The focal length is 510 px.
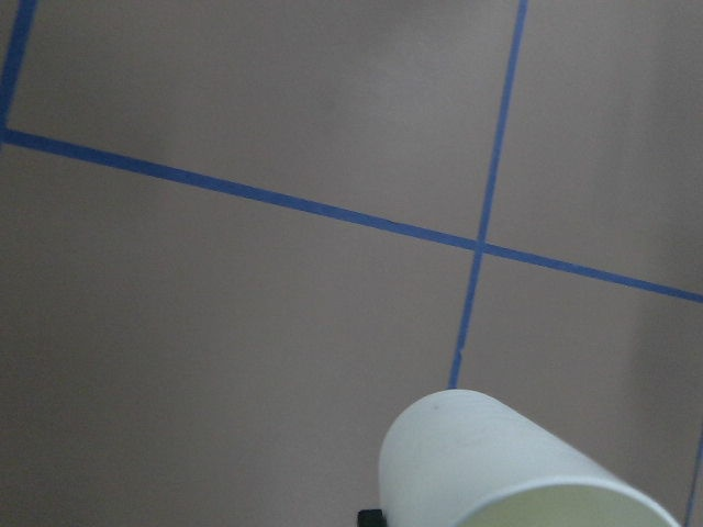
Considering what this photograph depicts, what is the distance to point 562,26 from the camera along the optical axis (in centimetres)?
55.1

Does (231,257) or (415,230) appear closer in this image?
(231,257)

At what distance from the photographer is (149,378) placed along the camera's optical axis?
389 mm

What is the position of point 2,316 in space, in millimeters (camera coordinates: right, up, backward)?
(-236, -34, -344)

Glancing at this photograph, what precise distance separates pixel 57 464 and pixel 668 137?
29.14 inches

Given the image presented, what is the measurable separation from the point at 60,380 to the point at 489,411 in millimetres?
323

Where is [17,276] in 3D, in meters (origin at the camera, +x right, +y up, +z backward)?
(-0.228, -0.007, -0.346)

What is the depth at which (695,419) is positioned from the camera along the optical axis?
0.722m

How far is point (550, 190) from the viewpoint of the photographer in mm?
561

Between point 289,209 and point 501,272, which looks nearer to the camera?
point 289,209

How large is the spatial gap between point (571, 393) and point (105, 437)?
494mm

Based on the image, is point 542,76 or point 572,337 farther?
point 572,337

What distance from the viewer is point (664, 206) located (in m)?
0.653

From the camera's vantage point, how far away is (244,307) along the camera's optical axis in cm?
41.8

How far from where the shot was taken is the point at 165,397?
1.296 feet

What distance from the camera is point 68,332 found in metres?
0.362

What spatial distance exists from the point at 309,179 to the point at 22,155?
0.679 feet
